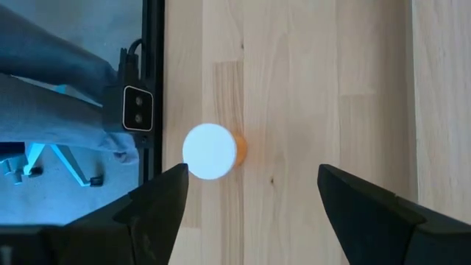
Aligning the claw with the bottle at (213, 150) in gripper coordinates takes 2.9cm to the left and 2.6cm down.
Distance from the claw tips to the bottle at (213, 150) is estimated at 8.9cm.
